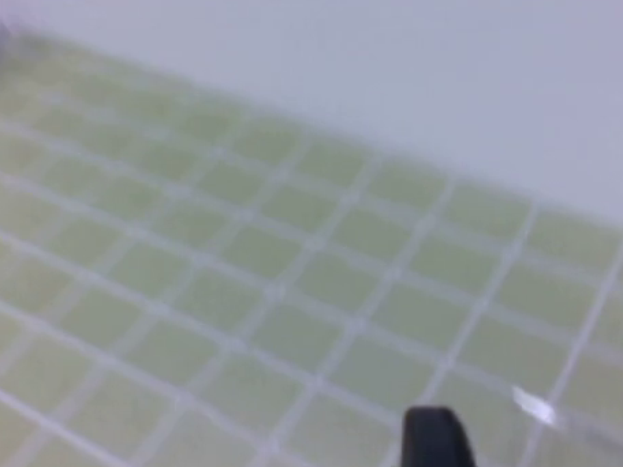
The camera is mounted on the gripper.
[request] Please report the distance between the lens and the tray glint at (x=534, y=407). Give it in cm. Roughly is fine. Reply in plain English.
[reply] Relative to the camera, the tray glint at (x=534, y=407) sits at a depth of 36 centimeters.
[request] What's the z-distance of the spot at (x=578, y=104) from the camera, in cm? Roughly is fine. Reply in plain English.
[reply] The spot at (x=578, y=104) is at a depth of 40 centimeters.
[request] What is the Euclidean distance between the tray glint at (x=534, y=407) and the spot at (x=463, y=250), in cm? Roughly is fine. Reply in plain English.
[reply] The distance of the tray glint at (x=534, y=407) from the spot at (x=463, y=250) is about 10 centimeters.
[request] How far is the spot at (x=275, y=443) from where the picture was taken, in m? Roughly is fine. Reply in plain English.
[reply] The spot at (x=275, y=443) appears at a camera distance of 0.36 meters.
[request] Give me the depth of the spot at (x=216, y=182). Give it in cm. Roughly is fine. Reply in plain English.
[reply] Along the camera's viewing axis, the spot at (x=216, y=182) is 48 centimeters out.
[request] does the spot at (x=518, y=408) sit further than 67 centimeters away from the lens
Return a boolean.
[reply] false
